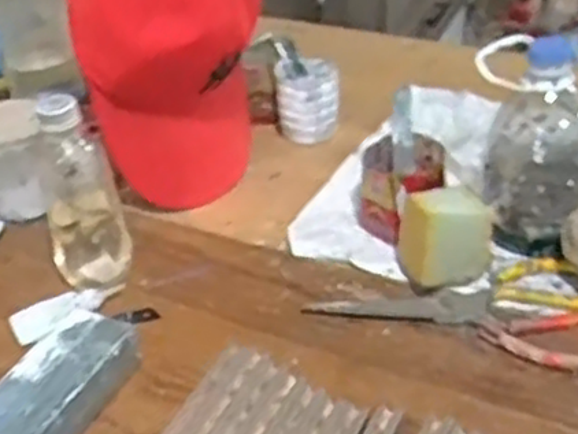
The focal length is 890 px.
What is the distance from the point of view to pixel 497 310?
68.5 cm

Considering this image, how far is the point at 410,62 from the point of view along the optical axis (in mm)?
1084

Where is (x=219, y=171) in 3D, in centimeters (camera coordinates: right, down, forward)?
(-6.7, -4.4, 86.1)

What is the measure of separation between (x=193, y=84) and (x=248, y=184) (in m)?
0.141

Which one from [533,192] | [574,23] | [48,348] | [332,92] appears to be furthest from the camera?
[574,23]

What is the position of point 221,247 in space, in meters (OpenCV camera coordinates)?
(-0.060, 0.027, 0.784)

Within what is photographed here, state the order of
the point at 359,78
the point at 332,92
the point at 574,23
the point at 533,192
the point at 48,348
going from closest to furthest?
the point at 48,348 < the point at 533,192 < the point at 332,92 < the point at 359,78 < the point at 574,23

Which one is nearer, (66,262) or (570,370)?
(570,370)

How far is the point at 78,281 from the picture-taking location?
744 mm

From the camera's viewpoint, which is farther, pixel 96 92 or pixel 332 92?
pixel 332 92

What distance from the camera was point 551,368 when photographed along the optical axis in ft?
2.071

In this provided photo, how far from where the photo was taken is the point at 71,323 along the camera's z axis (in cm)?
65.7

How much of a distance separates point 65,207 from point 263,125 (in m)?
0.306

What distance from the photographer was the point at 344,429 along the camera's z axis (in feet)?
1.756

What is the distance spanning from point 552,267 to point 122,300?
350 mm

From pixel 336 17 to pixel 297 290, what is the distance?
1089mm

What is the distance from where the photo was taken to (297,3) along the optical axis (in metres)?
1.813

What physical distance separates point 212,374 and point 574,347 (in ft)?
0.895

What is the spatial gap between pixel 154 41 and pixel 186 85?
0.177ft

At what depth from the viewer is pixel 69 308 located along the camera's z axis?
27.33 inches

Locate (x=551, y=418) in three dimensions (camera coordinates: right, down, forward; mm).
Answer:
(175, 134, 598)

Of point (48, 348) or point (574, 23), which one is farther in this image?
point (574, 23)

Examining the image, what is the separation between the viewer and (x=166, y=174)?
811 millimetres
